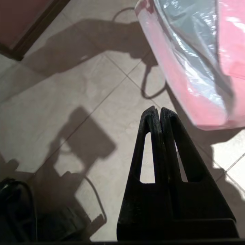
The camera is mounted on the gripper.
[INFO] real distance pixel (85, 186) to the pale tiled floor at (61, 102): 224 mm
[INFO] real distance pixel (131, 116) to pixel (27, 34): 394 mm
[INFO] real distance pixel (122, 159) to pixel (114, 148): 33 mm
